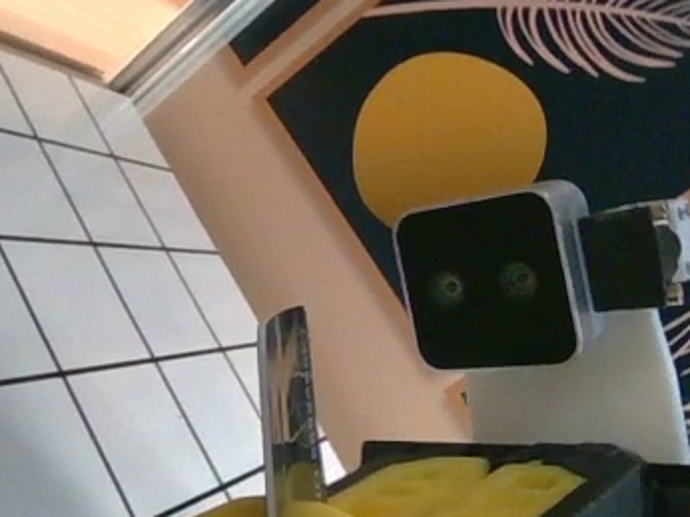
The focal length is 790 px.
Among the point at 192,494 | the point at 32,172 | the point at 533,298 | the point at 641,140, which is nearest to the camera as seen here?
the point at 533,298

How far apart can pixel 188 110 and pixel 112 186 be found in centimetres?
20.9

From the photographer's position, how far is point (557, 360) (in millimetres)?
183

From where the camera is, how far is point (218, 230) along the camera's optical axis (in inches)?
32.11

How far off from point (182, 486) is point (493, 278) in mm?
360

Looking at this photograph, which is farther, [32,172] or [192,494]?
[32,172]

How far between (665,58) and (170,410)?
1.627ft

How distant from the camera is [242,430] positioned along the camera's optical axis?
0.60 m

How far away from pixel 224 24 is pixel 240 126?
0.351 feet

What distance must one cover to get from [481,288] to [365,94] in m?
0.61

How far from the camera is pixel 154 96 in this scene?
0.84 metres

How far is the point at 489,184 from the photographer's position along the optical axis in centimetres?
73.5

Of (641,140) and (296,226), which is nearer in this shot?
(641,140)

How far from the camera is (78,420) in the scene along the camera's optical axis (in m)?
0.45

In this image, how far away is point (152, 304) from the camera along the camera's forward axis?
0.59 m

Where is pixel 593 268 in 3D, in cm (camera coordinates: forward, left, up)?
(18.6, -5.6, -0.2)

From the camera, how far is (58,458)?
412 mm

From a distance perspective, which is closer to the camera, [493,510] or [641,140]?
[493,510]

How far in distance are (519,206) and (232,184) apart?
653mm

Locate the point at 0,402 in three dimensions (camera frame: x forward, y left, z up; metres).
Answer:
(0.400, 0.182, -0.076)

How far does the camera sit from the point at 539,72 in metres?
0.72

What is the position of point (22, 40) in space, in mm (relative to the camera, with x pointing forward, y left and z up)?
(690, 294, 199)

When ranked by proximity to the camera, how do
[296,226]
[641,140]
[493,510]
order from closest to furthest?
1. [493,510]
2. [641,140]
3. [296,226]
